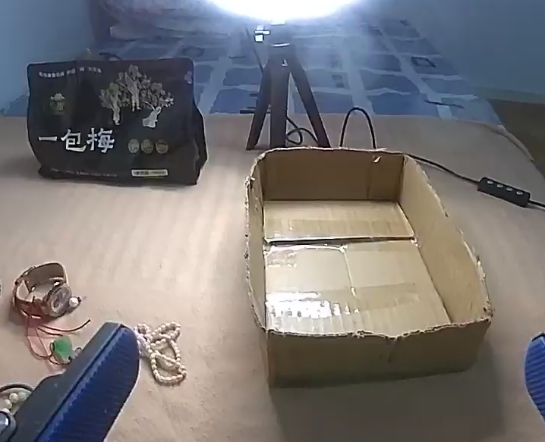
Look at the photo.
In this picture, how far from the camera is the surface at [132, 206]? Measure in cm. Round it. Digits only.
53
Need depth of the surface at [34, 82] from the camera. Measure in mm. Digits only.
533
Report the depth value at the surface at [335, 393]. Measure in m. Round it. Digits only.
0.32
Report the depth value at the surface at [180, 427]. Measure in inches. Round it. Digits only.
12
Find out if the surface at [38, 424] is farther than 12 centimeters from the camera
No
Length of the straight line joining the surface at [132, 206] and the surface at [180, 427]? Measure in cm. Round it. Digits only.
29
